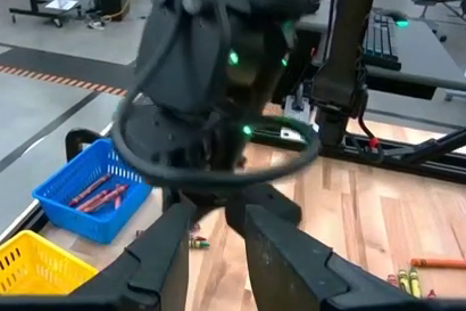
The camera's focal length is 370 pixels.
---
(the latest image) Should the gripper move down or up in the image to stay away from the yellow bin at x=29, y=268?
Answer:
Up.
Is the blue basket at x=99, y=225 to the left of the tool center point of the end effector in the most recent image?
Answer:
Yes.
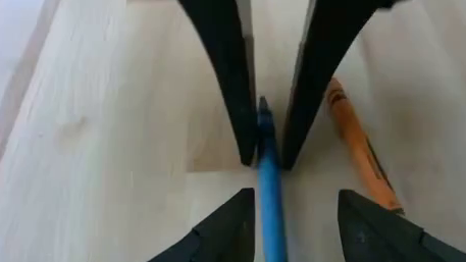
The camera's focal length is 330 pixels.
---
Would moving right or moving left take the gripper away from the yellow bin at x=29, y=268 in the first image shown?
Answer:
Right.
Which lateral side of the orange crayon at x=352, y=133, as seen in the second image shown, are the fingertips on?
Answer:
Left.
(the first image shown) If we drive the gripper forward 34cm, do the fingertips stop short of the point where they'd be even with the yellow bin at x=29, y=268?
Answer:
No.
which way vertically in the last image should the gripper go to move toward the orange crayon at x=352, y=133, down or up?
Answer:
Up.
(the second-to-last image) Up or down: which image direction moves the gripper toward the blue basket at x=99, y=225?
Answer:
Down.
